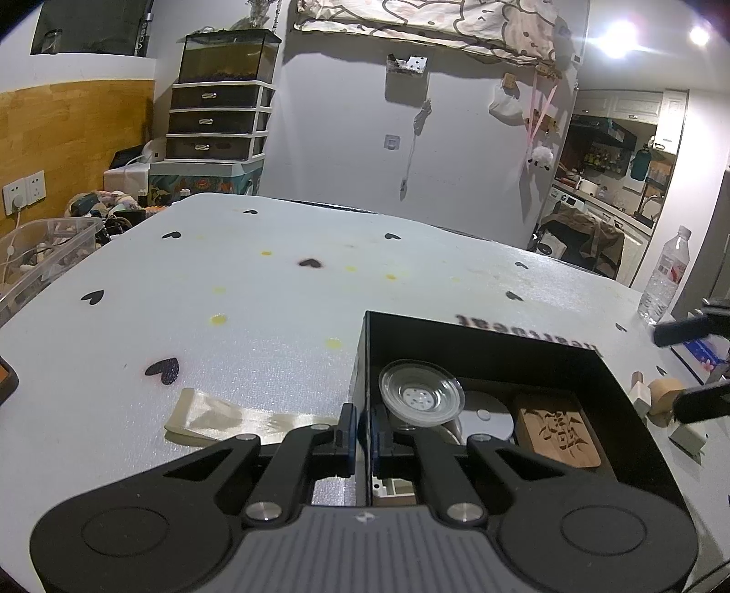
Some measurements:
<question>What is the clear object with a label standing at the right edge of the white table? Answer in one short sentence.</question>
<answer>It is a plastic bottle.</answer>
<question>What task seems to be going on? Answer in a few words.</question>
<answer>Handling items in a box</answer>
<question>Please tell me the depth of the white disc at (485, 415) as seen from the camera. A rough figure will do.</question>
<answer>23 centimetres.</answer>
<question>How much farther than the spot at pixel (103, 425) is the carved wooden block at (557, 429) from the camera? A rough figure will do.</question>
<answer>5 centimetres.</answer>
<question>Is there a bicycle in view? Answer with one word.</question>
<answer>No</answer>
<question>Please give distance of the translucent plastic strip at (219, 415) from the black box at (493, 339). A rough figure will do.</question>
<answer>19 centimetres.</answer>
